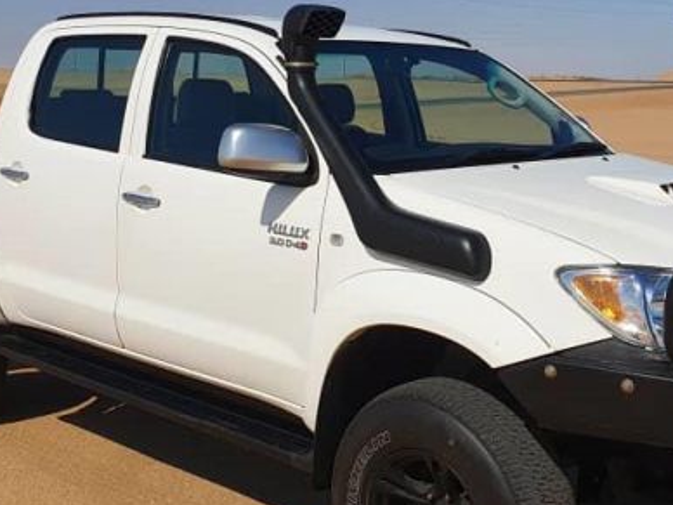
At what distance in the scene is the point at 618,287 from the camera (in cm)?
330

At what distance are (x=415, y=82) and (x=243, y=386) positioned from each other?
1.52 meters

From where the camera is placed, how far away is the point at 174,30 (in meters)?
4.82

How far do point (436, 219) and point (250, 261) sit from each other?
32.5 inches

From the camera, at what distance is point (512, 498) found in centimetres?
332

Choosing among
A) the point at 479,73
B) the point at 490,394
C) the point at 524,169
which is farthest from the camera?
the point at 479,73

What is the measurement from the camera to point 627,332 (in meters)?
3.27

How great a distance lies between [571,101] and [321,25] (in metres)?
49.7

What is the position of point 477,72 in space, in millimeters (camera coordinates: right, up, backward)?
(640, 818, -5197)

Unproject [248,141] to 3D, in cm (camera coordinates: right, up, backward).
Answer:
(-29, 37, -386)

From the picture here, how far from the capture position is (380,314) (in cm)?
370

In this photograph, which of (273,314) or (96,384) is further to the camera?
(96,384)

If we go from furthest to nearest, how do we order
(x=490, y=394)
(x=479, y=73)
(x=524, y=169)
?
(x=479, y=73) → (x=524, y=169) → (x=490, y=394)

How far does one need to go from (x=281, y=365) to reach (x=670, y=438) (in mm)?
1478

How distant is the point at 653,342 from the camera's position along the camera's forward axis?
324 centimetres

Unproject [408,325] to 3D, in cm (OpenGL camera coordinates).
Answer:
(23, -23, -364)

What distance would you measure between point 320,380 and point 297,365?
0.14 metres

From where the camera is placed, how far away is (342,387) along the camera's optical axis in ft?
13.2

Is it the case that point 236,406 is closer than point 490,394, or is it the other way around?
point 490,394

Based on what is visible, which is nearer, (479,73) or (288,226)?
(288,226)

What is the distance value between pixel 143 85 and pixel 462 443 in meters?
2.22

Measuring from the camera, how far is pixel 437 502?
3.67 metres

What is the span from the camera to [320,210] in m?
3.97
